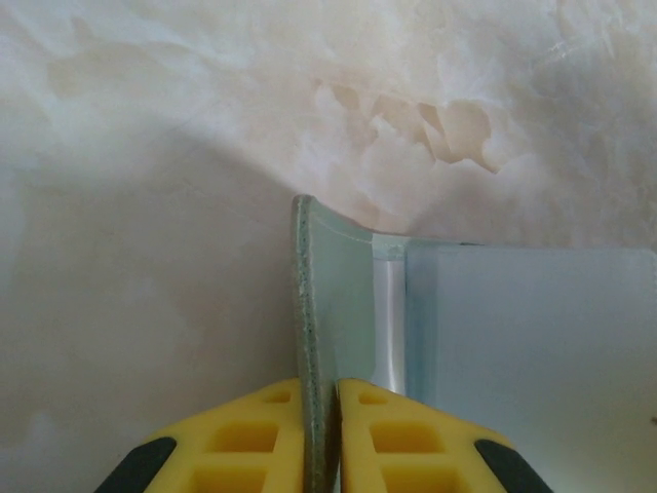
I want to know how far the card holder at pixel (334, 293) is from the camera. [millimetres] Answer in JSON. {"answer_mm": 90}
How much larger is the depth of the point at (561, 136) than that of the point at (89, 211) in millimetres? Answer in JSON. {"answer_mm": 102}
Which one is more in the foreground, the point at (229, 277) or the point at (425, 123)? Answer in JSON. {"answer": "point at (229, 277)"}
